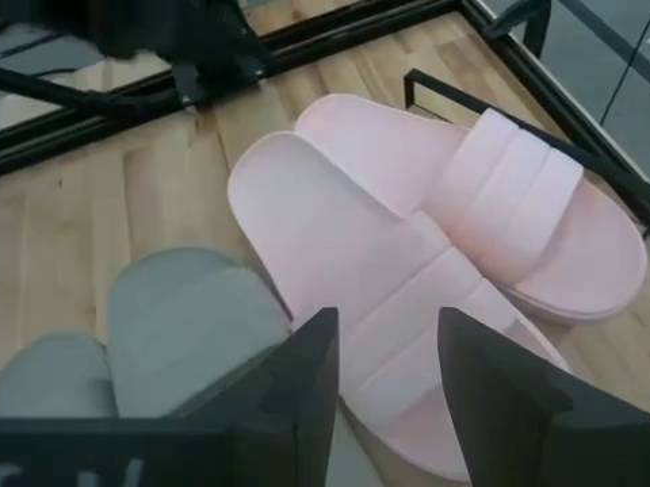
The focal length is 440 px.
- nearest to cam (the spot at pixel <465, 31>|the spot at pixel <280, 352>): the spot at pixel <280, 352>
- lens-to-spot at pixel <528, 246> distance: 9 in
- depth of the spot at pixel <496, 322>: 8 in
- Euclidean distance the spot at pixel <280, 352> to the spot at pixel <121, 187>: 23 in
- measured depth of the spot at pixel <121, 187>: 23 in
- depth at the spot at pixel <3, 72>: 22 in
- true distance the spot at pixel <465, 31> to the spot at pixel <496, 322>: 21 in
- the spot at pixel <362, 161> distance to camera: 12 in
